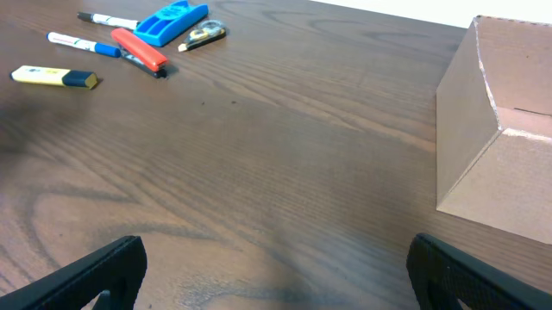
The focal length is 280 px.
As shown by the wrist cam, the gripper reaches the yellow marker seen at <28, 74> in aim by moving up.
The side offset from the fingertips to the yellow marker seen at <28, 74> works out to 12.8 in left.
Along where the gripper points, the separation between its tips and the yellow marker seen at <28, 74> is 11.8 in.
